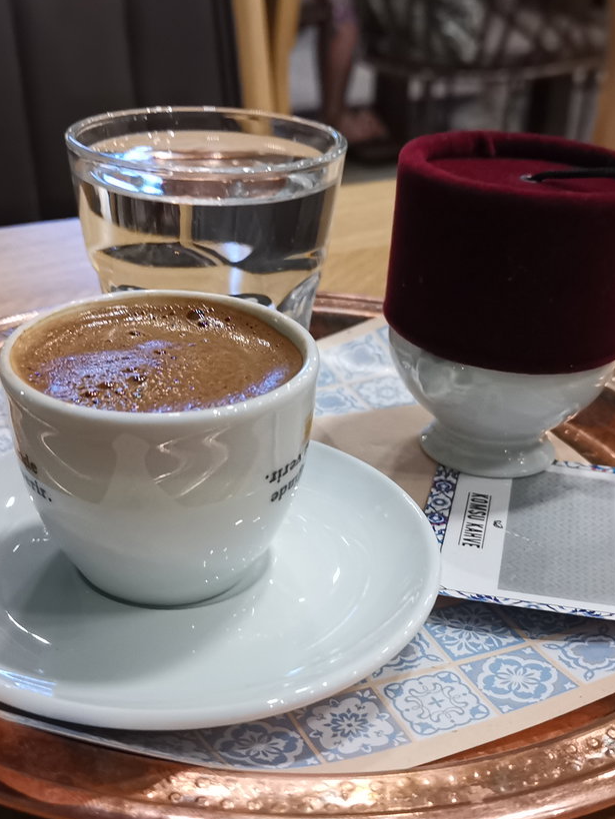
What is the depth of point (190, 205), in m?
0.33
